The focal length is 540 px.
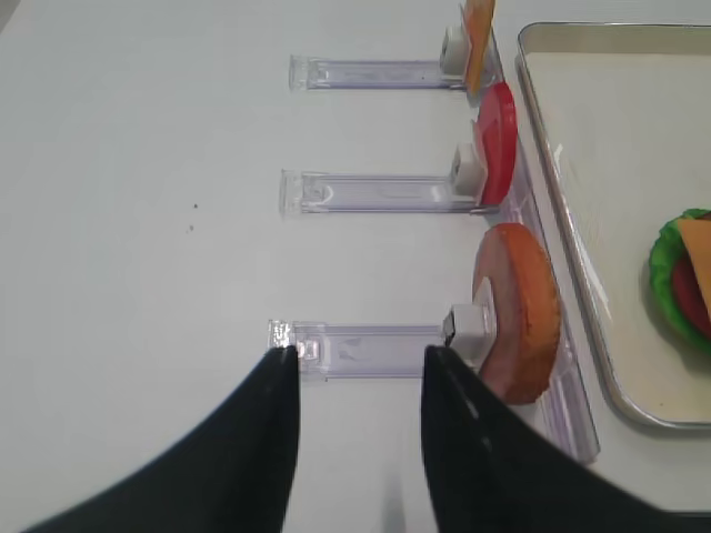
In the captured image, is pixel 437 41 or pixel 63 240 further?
pixel 437 41

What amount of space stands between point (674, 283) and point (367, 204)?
0.205 meters

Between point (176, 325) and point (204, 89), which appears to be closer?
point (176, 325)

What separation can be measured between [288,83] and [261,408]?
0.427m

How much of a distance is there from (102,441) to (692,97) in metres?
0.521

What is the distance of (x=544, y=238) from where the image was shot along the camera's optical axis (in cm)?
38.5

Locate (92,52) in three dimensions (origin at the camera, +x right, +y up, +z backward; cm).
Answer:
(-24.1, 17.3, -50.1)

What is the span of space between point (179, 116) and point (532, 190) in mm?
289

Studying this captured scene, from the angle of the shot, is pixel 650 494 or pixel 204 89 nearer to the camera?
pixel 650 494

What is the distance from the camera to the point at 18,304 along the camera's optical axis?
1.153ft

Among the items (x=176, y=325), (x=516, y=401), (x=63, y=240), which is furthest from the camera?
(x=63, y=240)

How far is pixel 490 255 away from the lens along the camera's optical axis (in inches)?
11.57

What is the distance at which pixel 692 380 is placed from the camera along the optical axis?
33.1cm

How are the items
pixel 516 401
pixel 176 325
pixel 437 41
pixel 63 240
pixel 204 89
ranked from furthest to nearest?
pixel 437 41, pixel 204 89, pixel 63 240, pixel 176 325, pixel 516 401

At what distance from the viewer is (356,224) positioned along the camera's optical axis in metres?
0.393

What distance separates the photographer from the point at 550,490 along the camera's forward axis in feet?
0.219

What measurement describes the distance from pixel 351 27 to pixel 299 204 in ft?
0.735

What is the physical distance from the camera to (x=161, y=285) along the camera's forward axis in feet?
1.183

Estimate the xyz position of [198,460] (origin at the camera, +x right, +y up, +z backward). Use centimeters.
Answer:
(-2.1, -2.9, -7.3)

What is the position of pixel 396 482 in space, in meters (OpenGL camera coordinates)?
(0.021, -0.129, -0.295)

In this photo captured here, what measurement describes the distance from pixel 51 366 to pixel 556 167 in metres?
0.370

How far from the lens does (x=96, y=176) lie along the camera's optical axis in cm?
41.4

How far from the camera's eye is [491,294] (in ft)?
0.953
